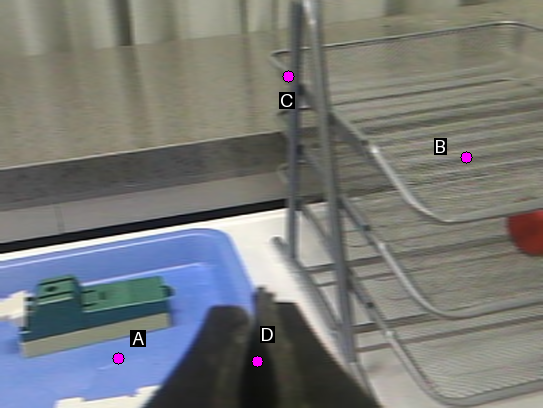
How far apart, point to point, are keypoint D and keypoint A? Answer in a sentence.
As the crow flies, keypoint D to keypoint A is 43.5 centimeters.

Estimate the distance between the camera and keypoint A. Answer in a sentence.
The distance from the camera to keypoint A comes out to 51.4 centimeters.

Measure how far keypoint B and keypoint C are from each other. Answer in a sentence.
A straight line from keypoint B to keypoint C would be 16.5 centimeters long.

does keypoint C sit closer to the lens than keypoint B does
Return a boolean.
false

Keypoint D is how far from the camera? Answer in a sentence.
Judging by eye, keypoint D is 10.6 centimeters from the camera.

